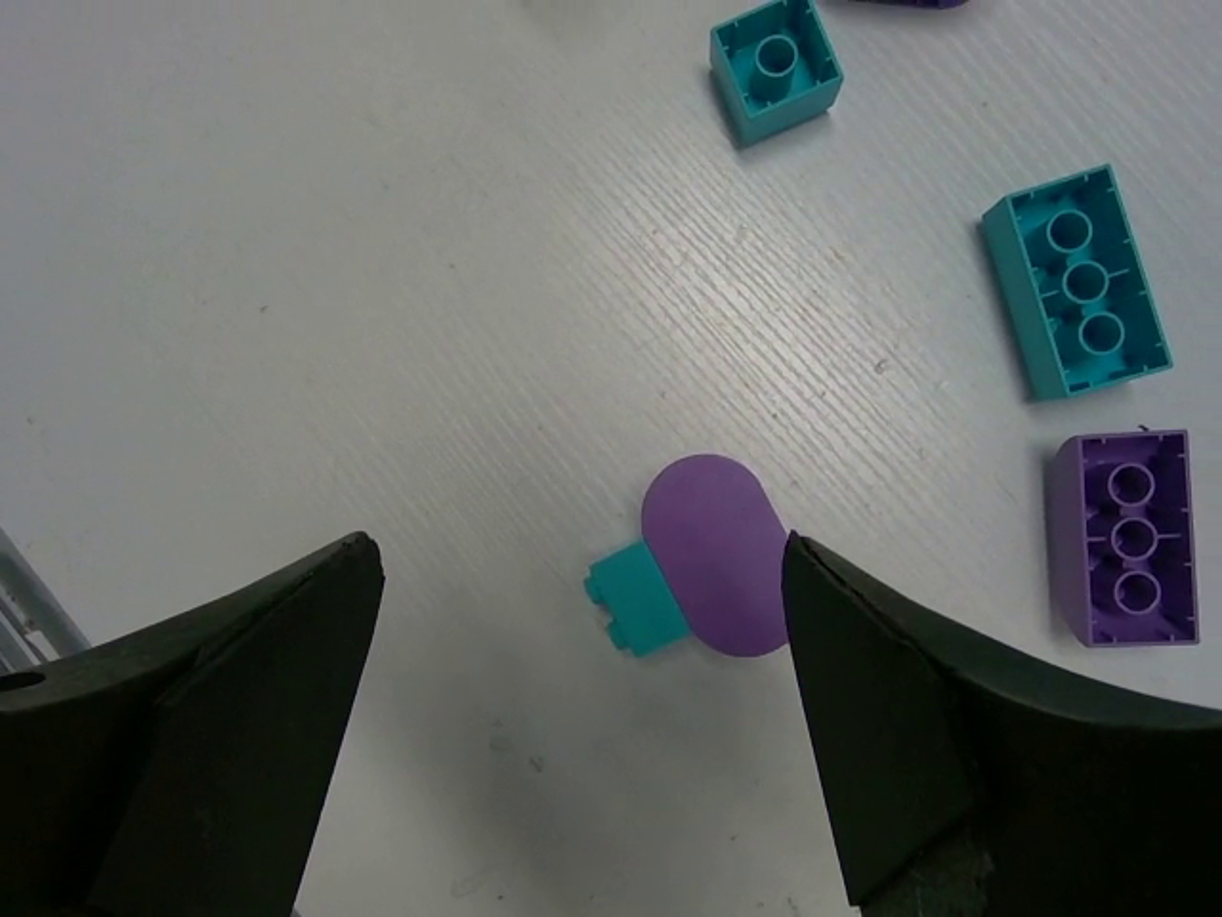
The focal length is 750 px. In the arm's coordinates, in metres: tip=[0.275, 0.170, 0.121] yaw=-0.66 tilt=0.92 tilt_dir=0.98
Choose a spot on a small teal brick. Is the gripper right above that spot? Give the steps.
Small teal brick: pixel (636, 598)
Where the gripper would land: (623, 528)
Error right in the image ≈ 0.008 m
Error up in the image ≈ -0.019 m
Image right, in the arm's axes = (cos(yaw), sin(yaw)) = (cos(-0.66), sin(-0.66)) = (0.790, -0.613)
Image up, in the arm's axes = (-sin(yaw), cos(yaw)) = (0.613, 0.790)
Move = error right × image right + error up × image up = 0.008 × (0.790, -0.613) + (-0.019) × (0.613, 0.790) = (-0.005, -0.020) m
Goal = tip + move = (0.275, 0.170) + (-0.005, -0.020) = (0.270, 0.150) m
Length of the move = √((-0.005)² + (-0.020)²) = 0.021 m
Lined up (within 0.02 m)? 0.021 ≥ 0.02, so no
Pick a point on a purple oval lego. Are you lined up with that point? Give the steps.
Purple oval lego: pixel (713, 554)
Where the gripper would land: (623, 528)
Error right in the image ≈ 0.030 m
Error up in the image ≈ -0.006 m
Image right, in the arm's axes = (cos(yaw), sin(yaw)) = (cos(-0.66), sin(-0.66)) = (0.790, -0.613)
Image up, in the arm's axes = (-sin(yaw), cos(yaw)) = (0.613, 0.790)
Move = error right × image right + error up × image up = 0.030 × (0.790, -0.613) + (-0.006) × (0.613, 0.790) = (0.020, -0.023) m
Goal = tip + move = (0.275, 0.170) + (0.020, -0.023) = (0.295, 0.147) m
Length of the move = √(0.020² + (-0.023)²) = 0.030 m
Lined up (within 0.02 m)? 0.030 ≥ 0.02, so no
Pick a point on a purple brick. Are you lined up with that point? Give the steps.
Purple brick: pixel (1127, 537)
Where the gripper would land: (623, 528)
Error right in the image ≈ 0.156 m
Error up in the image ≈ 0.000 m
Image right, in the arm's axes = (cos(yaw), sin(yaw)) = (cos(-0.66), sin(-0.66)) = (0.790, -0.613)
Image up, in the arm's axes = (-sin(yaw), cos(yaw)) = (0.613, 0.790)
Move = error right × image right + error up × image up = 0.156 × (0.790, -0.613) + 0.000 × (0.613, 0.790) = (0.123, -0.096) m
Goal = tip + move = (0.275, 0.170) + (0.123, -0.096) = (0.398, 0.074) m
Length of the move = √(0.123² + (-0.096)²) = 0.156 m
Lined up (within 0.02 m)? 0.156 ≥ 0.02, so no
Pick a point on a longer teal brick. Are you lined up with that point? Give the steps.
Longer teal brick: pixel (1075, 281)
Where the gripper would land: (623, 528)
Error right in the image ≈ 0.142 m
Error up in the image ≈ 0.078 m
Image right, in the arm's axes = (cos(yaw), sin(yaw)) = (cos(-0.66), sin(-0.66)) = (0.790, -0.613)
Image up, in the arm's axes = (-sin(yaw), cos(yaw)) = (0.613, 0.790)
Move = error right × image right + error up × image up = 0.142 × (0.790, -0.613) + 0.078 × (0.613, 0.790) = (0.160, -0.025) m
Goal = tip + move = (0.275, 0.170) + (0.160, -0.025) = (0.435, 0.145) m
Length of the move = √(0.160² + (-0.025)²) = 0.162 m
Lined up (within 0.02 m)? 0.162 ≥ 0.02, so no
